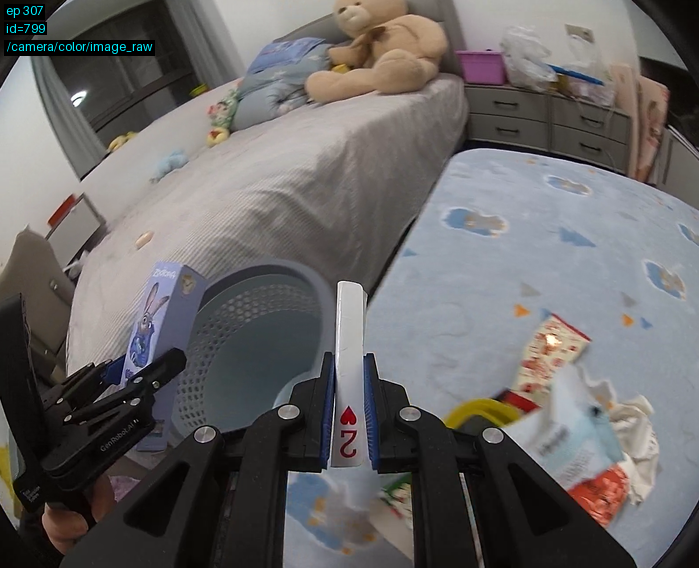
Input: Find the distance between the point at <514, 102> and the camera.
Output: 93.8 centimetres
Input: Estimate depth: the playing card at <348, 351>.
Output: 11.4 centimetres
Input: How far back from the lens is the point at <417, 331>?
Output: 24.0 centimetres
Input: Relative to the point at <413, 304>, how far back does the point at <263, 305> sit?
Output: 14.1 centimetres
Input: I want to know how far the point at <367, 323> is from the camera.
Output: 26.3 centimetres
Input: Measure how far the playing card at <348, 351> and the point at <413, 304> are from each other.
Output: 16.1 centimetres
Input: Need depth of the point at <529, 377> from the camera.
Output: 13.5 centimetres
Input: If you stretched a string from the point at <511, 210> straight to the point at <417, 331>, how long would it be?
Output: 22.7 centimetres
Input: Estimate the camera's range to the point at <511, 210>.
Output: 31.3 centimetres
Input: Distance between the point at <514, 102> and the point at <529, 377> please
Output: 144.9 centimetres
